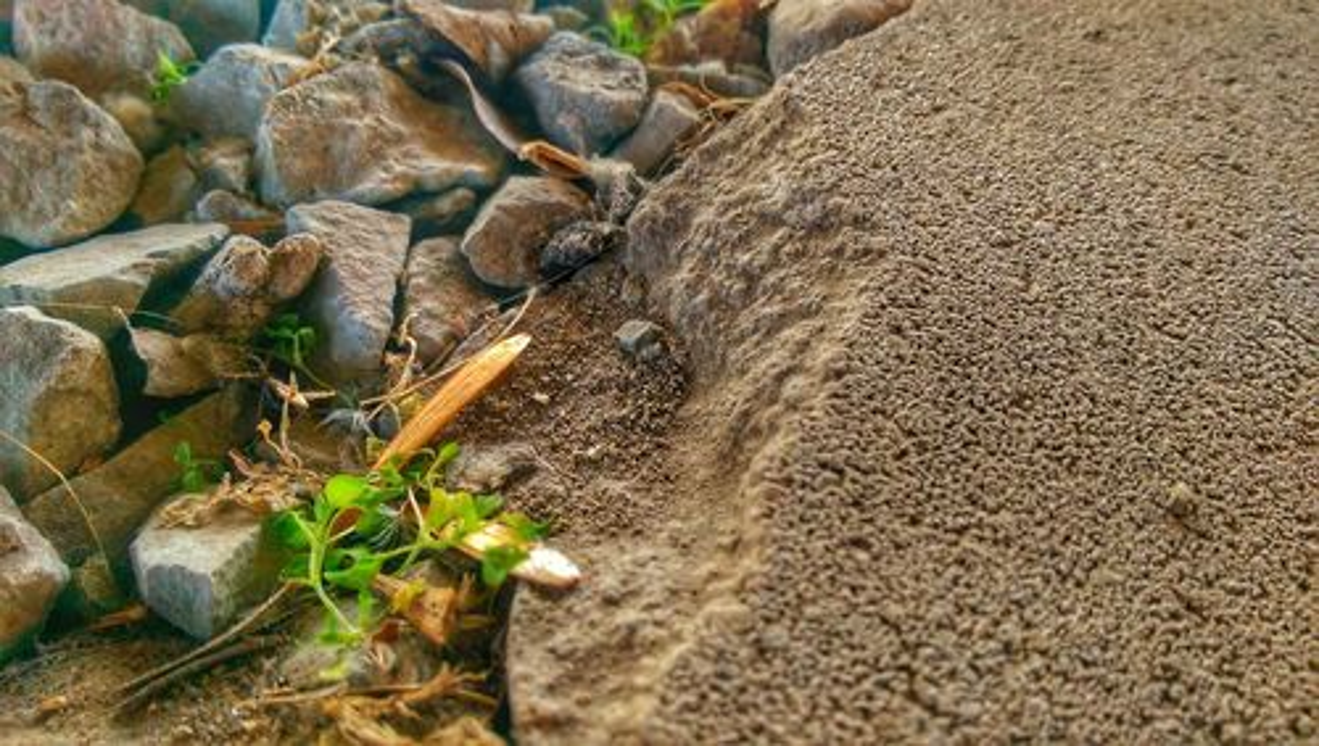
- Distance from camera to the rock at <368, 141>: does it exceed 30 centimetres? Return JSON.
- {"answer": true}
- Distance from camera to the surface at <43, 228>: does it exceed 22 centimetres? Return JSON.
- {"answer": true}
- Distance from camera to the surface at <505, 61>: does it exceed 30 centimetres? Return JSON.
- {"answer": true}
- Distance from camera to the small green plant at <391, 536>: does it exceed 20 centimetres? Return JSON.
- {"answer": true}
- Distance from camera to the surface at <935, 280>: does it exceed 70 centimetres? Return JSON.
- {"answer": false}
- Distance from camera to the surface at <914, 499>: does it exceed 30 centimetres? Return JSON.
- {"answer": true}
